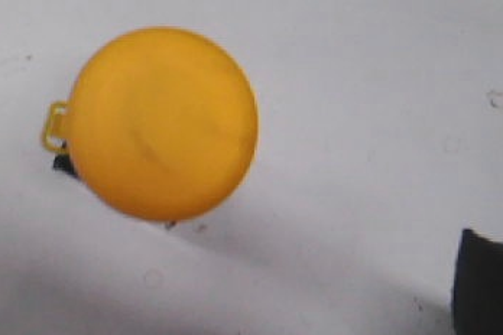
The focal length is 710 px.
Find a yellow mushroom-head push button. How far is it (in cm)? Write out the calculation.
Location: (156, 124)
Edges: (92, 57), (231, 189)
Span in pixels = √((231 - 92)² + (189 - 57)²) = 192 px
Real span ≈ 3.8 cm
Depth = focal length · real span / span in pixels = 710 · 3.8 / 192 = 14.1 cm
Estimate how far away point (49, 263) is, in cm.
20.1
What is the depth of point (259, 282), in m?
0.21
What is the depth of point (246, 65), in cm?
22.1
